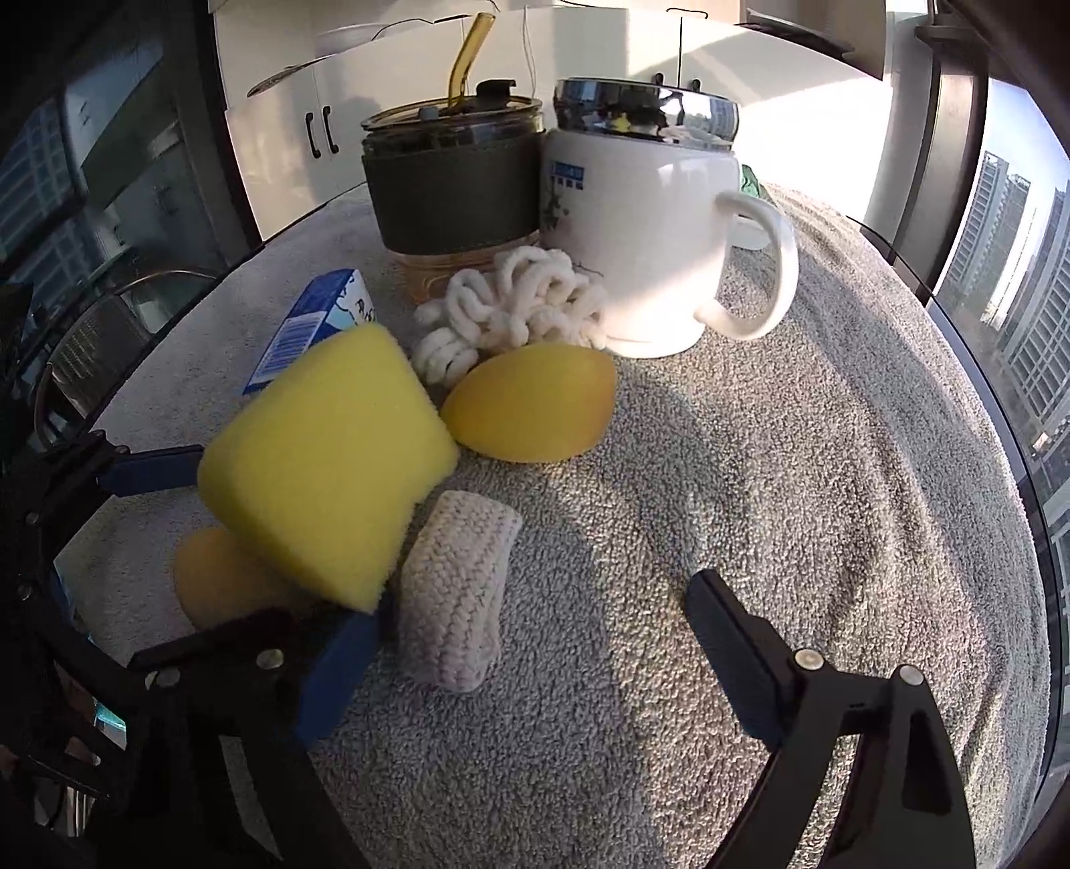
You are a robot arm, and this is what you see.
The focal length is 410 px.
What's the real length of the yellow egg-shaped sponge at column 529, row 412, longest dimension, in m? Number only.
0.056
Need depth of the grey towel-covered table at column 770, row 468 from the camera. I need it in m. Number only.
0.138
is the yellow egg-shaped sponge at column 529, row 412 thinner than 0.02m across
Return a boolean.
false
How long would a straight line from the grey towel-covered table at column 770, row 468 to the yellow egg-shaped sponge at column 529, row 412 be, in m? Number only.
0.094
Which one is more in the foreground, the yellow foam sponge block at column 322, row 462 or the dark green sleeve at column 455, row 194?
yellow foam sponge block
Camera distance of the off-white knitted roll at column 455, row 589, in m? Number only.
0.092
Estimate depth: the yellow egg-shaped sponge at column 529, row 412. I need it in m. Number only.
0.121
